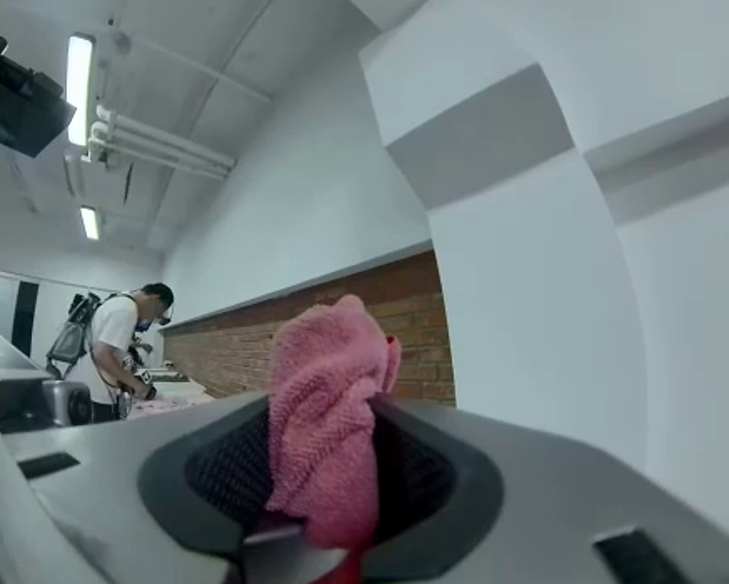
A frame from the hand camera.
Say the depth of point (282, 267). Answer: 1.177 m
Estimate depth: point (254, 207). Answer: 1.461 m
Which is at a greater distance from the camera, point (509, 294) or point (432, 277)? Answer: Point (432, 277)
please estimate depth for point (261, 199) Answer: 1.419 m
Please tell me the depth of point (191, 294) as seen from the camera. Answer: 2.259 m
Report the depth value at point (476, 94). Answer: 0.424 m
